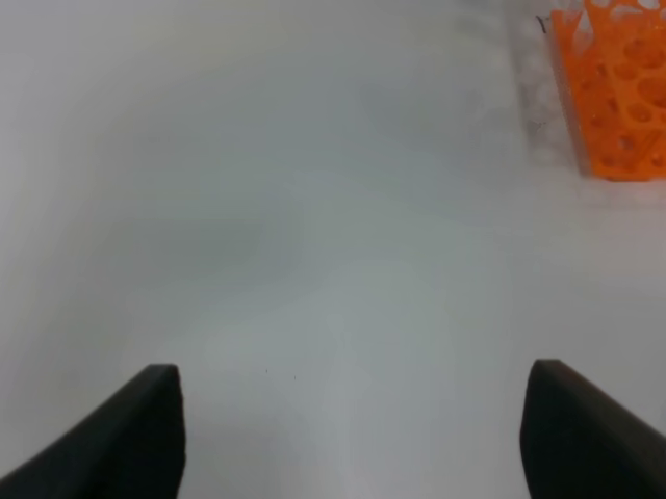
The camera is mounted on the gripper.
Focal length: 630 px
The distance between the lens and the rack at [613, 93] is 40 centimeters.
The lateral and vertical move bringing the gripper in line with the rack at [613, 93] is 17 centimeters to the right and 1 centimeter up.
